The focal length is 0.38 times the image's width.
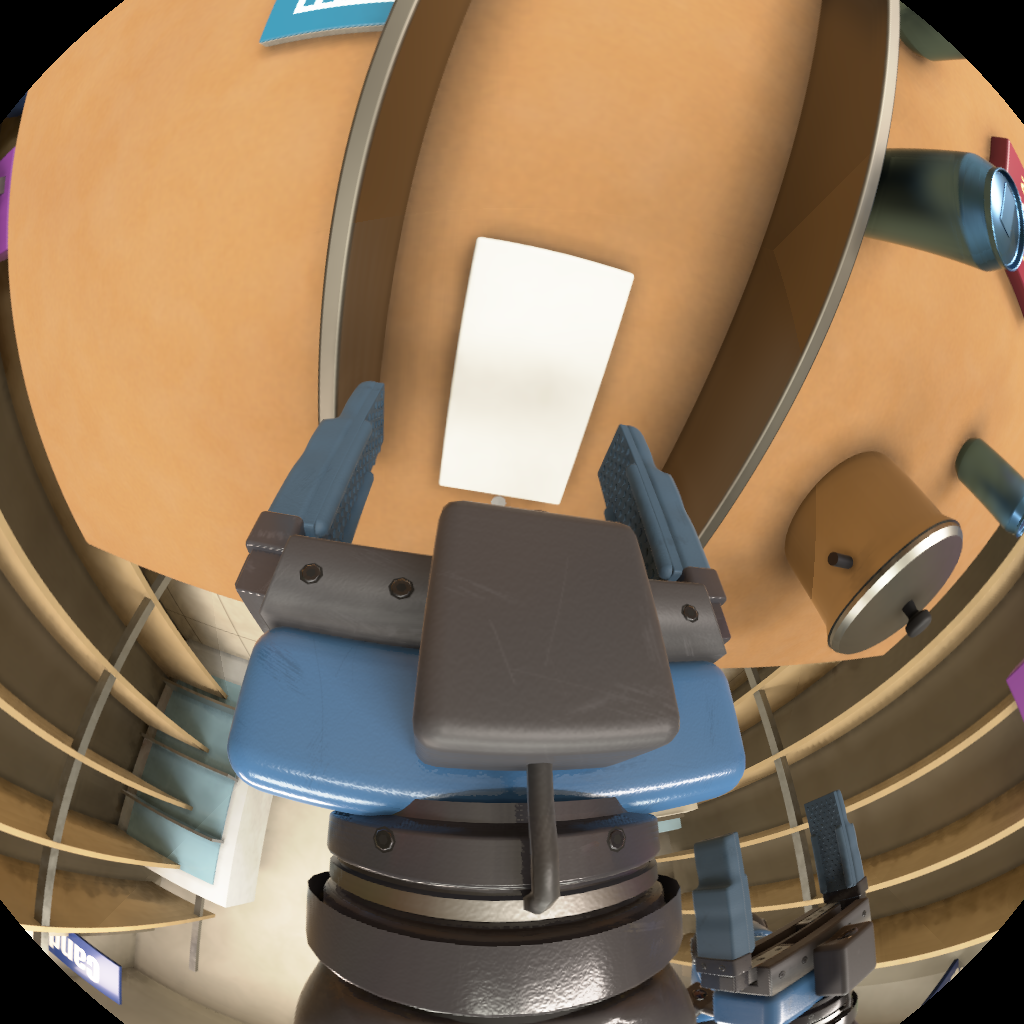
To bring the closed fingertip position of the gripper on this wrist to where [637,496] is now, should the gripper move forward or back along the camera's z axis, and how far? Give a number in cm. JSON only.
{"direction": "back", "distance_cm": 3.1}

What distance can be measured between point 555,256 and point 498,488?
141mm

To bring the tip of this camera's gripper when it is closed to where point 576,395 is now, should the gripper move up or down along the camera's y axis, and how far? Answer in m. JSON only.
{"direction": "up", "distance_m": 0.030}

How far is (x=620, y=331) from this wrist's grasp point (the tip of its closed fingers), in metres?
0.102

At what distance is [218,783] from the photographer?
1.502m

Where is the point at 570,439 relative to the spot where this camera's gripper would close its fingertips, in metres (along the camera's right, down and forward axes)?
(0.039, -0.009, 0.067)

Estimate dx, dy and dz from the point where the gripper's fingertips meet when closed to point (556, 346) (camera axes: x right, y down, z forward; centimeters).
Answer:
(2.8, -5.2, 3.2)

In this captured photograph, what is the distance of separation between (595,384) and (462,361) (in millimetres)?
73

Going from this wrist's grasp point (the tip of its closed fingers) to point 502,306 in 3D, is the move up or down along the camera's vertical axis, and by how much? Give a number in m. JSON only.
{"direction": "up", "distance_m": 0.068}

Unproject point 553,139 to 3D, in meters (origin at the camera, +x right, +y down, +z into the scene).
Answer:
(0.020, -0.183, 0.127)

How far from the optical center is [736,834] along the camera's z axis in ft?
0.407

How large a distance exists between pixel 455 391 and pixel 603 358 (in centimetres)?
8.2

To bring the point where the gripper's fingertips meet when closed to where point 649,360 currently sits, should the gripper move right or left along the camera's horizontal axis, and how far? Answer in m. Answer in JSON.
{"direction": "right", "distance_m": 0.085}

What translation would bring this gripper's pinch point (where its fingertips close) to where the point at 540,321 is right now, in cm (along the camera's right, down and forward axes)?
(2.0, -6.2, 2.4)

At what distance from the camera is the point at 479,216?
0.508 ft

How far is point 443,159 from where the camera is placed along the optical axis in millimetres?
133

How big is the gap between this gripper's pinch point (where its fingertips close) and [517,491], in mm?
93

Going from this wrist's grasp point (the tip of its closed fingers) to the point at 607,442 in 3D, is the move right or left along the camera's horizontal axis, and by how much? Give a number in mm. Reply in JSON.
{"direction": "right", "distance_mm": 66}

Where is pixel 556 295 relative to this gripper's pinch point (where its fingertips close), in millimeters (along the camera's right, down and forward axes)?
(27, -73, 15)

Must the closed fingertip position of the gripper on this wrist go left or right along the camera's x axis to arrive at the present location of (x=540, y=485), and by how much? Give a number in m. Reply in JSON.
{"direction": "right", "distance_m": 0.023}
